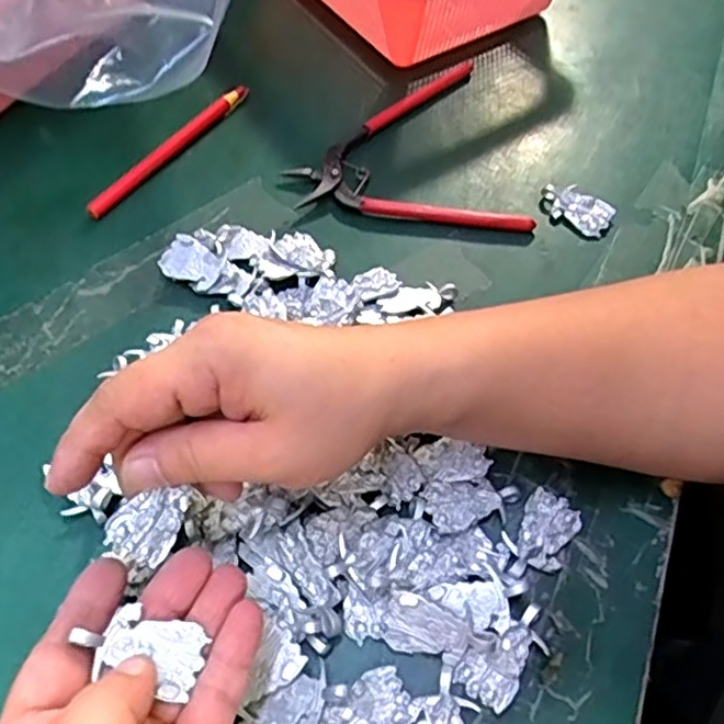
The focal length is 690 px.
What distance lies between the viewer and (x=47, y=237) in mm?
404

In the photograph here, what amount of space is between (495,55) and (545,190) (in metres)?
0.14

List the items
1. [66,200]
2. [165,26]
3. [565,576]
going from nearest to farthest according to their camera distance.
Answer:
[565,576], [165,26], [66,200]

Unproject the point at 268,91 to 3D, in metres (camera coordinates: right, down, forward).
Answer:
(-0.065, -0.187, 0.479)

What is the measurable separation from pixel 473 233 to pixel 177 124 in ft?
0.70

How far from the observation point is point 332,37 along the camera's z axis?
509 mm

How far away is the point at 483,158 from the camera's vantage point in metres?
0.43

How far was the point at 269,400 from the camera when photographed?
0.23m

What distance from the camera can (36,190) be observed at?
0.43 metres

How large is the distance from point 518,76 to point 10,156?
34.4 cm

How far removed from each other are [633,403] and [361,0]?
318 mm

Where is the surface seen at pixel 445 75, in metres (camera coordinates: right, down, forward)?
(0.058, -0.198, 0.479)

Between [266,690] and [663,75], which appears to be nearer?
[266,690]

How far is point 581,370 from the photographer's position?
269mm

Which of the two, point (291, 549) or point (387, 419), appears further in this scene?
point (291, 549)

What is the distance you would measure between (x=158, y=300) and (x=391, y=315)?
0.13m

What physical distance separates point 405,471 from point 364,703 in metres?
0.09

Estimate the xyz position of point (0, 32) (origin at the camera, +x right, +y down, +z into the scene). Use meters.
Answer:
(-0.189, -0.172, 0.362)

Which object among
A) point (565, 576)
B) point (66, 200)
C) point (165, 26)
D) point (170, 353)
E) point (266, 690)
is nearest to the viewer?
point (170, 353)

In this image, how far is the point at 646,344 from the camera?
27.1 centimetres

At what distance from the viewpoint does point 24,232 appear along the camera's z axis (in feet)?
1.34

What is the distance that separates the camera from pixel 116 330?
0.37 m

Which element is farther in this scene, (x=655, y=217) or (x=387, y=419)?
(x=655, y=217)
